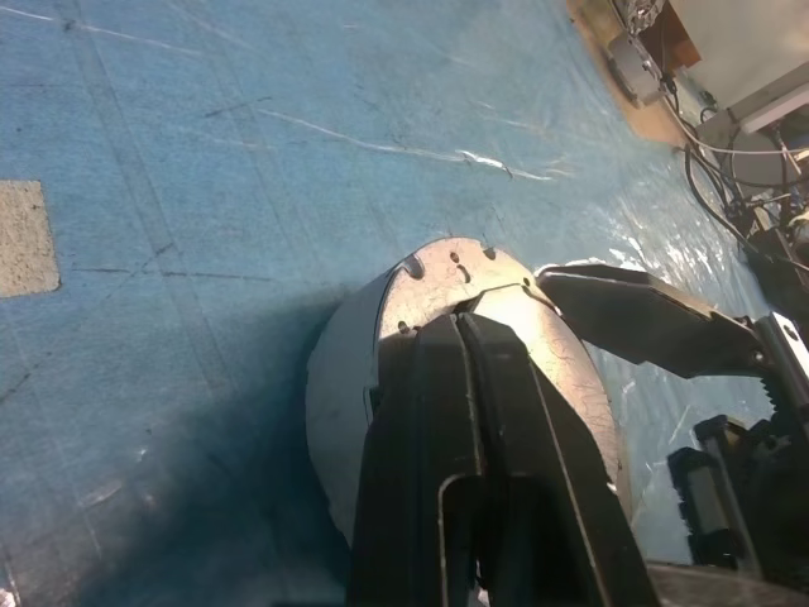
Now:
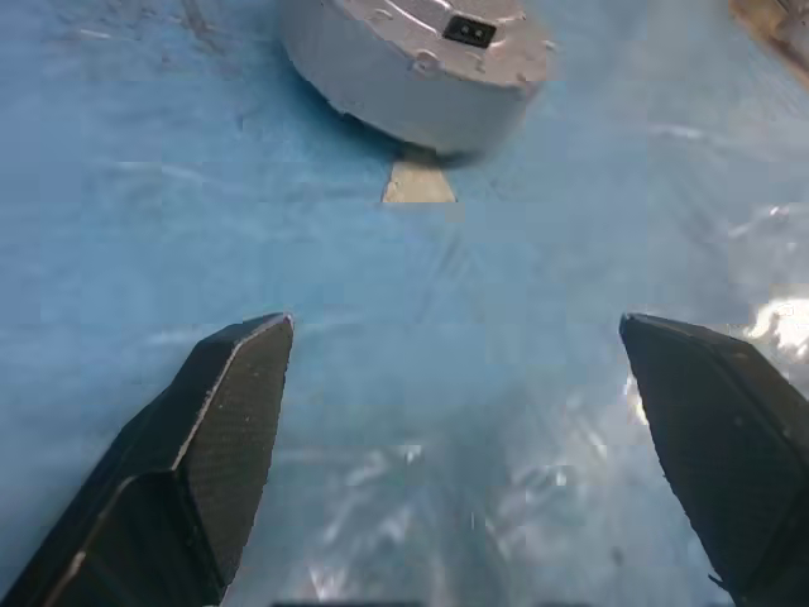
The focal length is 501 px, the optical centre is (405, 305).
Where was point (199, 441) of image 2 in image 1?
on the gripper
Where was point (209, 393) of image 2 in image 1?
on the gripper
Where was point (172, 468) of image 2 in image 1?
on the gripper
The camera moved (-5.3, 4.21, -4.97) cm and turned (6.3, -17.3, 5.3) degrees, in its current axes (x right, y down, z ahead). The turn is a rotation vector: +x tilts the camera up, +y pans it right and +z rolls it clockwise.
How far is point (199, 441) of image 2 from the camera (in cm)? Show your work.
Same point in image 1: it moves with the camera, so can't triangulate
Estimated depth ≈ 6.2 cm
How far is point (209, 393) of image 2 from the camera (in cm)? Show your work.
Same point in image 1: it moves with the camera, so can't triangulate
Estimated depth ≈ 6.6 cm
